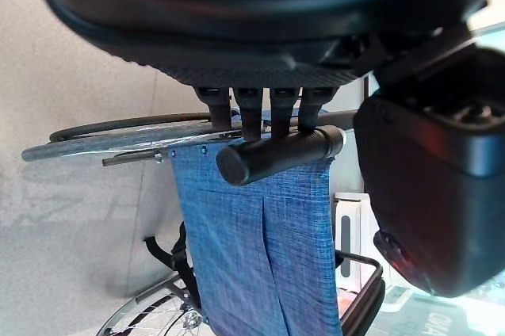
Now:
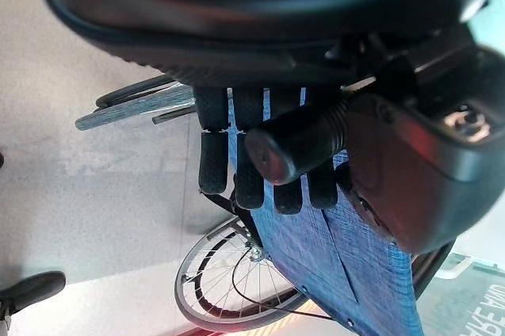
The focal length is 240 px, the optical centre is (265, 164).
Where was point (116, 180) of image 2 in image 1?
[57, 230]
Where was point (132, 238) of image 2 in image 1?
[69, 297]
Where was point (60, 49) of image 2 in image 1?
[12, 96]
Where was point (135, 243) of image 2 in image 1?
[72, 303]
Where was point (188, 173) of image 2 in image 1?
[139, 220]
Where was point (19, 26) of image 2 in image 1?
out of view
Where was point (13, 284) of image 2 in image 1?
out of view
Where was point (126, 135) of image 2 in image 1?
[73, 181]
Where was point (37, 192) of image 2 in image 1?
out of view
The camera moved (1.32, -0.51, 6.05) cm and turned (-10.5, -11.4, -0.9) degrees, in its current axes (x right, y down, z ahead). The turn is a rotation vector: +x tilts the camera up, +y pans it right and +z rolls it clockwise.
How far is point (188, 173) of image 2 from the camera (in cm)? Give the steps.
Same point in image 1: (139, 220)
Lens distortion: small
With the camera's turn undone = (139, 220) rotated by (10.5, 11.4, 0.9) degrees = (197, 171)
Shift in x = 197 − 188 = 9 px, too small to triangulate
Depth by eye ≈ 83.7 cm
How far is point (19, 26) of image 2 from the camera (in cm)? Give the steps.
Same point in image 1: out of view, so can't triangulate
Depth by eye ≈ 54.3 cm
